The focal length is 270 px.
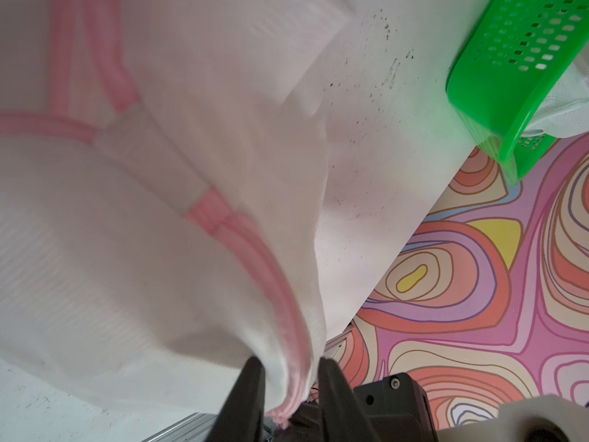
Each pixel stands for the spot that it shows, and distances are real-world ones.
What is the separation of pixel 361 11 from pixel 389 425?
0.238 metres

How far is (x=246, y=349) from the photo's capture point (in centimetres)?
10.1

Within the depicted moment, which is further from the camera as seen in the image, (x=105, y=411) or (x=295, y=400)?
(x=105, y=411)

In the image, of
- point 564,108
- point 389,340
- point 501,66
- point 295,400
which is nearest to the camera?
point 295,400

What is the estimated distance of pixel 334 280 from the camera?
0.439 m

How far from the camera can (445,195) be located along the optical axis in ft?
2.127

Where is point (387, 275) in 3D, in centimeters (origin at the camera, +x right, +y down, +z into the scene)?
(25.1, 13.9, 72.0)

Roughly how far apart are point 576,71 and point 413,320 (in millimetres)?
533

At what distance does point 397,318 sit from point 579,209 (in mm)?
415

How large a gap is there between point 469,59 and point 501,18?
0.038 metres

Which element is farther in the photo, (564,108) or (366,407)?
(564,108)

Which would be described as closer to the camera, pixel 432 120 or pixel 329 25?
pixel 329 25

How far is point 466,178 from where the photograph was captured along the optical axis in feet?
2.047

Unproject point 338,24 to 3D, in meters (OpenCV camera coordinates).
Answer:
(0.028, -0.117, 0.171)

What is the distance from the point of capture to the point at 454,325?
2.015 feet

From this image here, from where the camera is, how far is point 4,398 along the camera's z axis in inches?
6.42

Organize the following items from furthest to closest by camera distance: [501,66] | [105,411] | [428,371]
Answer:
[428,371] > [501,66] > [105,411]

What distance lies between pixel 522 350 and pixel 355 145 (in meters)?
0.576

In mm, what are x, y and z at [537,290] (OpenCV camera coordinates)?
(481, 129, 532)

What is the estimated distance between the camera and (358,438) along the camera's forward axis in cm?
6.1

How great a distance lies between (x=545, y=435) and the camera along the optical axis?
11.4 cm

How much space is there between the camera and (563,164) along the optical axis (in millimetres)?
526

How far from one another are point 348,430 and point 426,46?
29.3 centimetres
